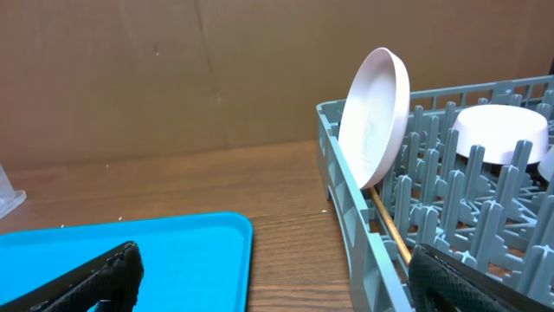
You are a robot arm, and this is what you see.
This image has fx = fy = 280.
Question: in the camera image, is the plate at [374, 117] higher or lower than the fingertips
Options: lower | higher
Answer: higher

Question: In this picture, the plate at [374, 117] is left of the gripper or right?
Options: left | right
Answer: right

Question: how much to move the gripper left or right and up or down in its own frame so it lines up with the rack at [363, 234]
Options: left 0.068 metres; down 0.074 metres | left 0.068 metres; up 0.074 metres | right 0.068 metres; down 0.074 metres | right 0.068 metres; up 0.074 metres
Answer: right 0.068 metres; down 0.074 metres

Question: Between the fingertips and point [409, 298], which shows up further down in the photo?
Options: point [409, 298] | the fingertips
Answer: point [409, 298]

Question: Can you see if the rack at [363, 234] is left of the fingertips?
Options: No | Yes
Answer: No

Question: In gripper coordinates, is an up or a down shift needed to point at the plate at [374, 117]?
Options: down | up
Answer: down

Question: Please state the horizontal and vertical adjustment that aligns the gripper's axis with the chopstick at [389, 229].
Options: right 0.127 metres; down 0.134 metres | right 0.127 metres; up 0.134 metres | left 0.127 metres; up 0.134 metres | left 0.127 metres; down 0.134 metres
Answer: right 0.127 metres; down 0.134 metres

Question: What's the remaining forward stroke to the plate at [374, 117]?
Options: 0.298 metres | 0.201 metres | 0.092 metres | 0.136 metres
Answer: 0.298 metres

